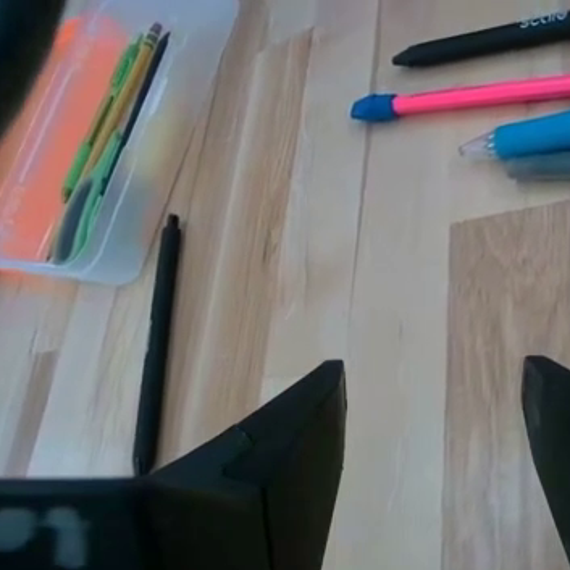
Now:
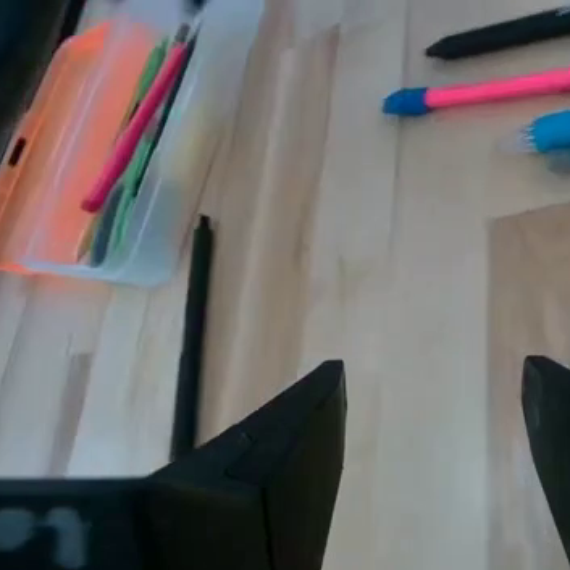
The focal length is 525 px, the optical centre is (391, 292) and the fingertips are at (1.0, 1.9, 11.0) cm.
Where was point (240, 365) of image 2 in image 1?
[206, 365]
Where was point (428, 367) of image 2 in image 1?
[390, 366]
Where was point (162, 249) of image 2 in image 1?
[130, 247]
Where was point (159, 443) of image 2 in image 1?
[122, 442]
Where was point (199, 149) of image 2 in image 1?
[170, 148]
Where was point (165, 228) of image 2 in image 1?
[134, 225]
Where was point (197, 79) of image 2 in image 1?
[169, 78]
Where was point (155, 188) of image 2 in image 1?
[124, 185]
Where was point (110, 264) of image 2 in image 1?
[76, 261]
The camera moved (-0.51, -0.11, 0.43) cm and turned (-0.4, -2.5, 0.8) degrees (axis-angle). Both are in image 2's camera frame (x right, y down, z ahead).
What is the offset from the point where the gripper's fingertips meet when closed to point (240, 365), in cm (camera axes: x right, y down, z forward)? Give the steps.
Match in image 1: (206, 365)
Lens distortion: small
With the camera's turn undone = (206, 365) rotated by (0.4, 2.5, -0.8) degrees = (233, 363)
Disparity in x = 233 - 240 = -7 px, too small to triangulate
Depth by eye: about 24.8 cm
Right of the camera = (x - centre x) * depth / focal length = (240 - 391) * 24.8 / 525 = -7.1 cm
Down from the camera = (y - centre y) * depth / focal length = (365 - 292) * 24.8 / 525 = 3.4 cm
Offset = (right, down, depth) - fingertips = (-7.1, 3.4, 24.8) - (1.0, 1.9, 11.0) = (-8.1, 1.5, 13.8) cm
Would the fingertips close on that exact spot? no
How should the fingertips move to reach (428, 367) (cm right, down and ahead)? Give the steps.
Match in image 1: (390, 366)
Lens distortion: small
With the camera's turn undone = (390, 366) rotated by (0.4, 2.5, -0.8) degrees = (414, 362)
Disparity in x = 414 - 428 = -14 px
Pixels from centre = 414 - 391 = 23 px
Depth = (focal length * move right - pixels from centre * move ahead) / disparity = (525 * (-0.51) - 23 * 0.43) / (-14) = (-267.75 - 9.89) / (-14) = -277.64 / (-14) = 19.8 cm
Right of the camera = (x - centre x) * depth / focal length = (428 - 391) * 19.8 / 525 = 1.4 cm
Down from the camera = (y - centre y) * depth / focal length = (367 - 292) * 19.8 / 525 = 2.8 cm
Offset = (right, down, depth) - fingertips = (1.4, 2.8, 19.8) - (1.0, 1.9, 11.0) = (0.4, 0.9, 8.8) cm
Would the fingertips close on that exact spot? no
